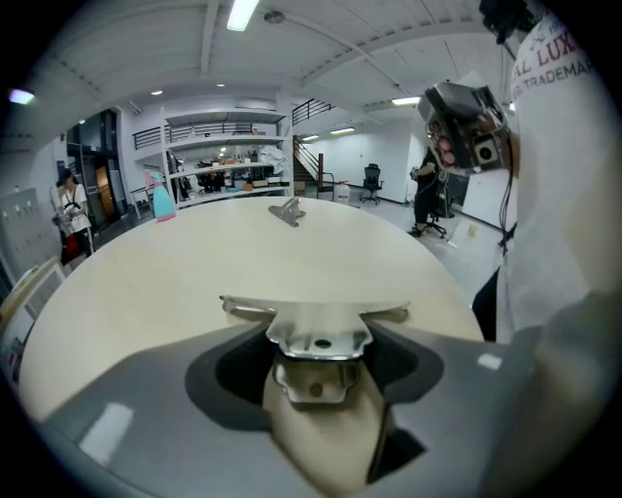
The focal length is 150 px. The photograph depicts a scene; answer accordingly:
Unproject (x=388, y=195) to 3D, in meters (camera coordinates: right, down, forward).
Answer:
(2.814, -2.023, 4.927)

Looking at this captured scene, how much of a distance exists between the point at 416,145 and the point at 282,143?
15.085 ft

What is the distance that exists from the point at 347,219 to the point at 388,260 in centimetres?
20.1

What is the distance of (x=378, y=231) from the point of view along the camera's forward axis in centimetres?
32.2

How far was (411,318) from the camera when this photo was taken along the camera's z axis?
0.415 feet

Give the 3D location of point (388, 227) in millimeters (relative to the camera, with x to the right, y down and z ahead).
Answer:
(194, -57, 351)

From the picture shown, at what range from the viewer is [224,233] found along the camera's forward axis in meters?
0.32

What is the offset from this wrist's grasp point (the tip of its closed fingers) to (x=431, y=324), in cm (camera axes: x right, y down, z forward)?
(11.9, 2.7, 1.2)

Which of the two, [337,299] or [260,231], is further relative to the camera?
[260,231]

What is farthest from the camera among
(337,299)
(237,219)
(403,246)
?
(237,219)

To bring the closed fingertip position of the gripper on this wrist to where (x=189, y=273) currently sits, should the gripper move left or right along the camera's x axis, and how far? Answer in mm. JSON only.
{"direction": "left", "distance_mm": 206}

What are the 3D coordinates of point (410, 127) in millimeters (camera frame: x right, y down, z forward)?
(3102, -3850, 3326)

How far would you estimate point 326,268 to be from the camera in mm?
206

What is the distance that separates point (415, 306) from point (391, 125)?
6.09 m

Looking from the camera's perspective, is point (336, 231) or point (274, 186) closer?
point (336, 231)

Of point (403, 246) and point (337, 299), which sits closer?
point (337, 299)

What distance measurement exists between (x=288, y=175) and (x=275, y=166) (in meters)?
0.51

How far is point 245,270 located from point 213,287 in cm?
5.0

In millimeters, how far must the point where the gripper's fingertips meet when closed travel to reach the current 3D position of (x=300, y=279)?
82

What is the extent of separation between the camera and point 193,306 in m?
0.14

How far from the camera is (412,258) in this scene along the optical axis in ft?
0.74

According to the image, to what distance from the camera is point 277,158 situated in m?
2.24

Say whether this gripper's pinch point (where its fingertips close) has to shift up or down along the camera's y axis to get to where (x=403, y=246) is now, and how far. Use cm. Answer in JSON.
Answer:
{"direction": "up", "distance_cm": 5.9}

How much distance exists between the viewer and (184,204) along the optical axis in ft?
5.75

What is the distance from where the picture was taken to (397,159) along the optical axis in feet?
13.59

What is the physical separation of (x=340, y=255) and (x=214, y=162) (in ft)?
8.20

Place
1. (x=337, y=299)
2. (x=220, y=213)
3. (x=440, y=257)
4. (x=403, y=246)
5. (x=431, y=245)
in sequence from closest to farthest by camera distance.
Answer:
(x=337, y=299), (x=403, y=246), (x=220, y=213), (x=440, y=257), (x=431, y=245)
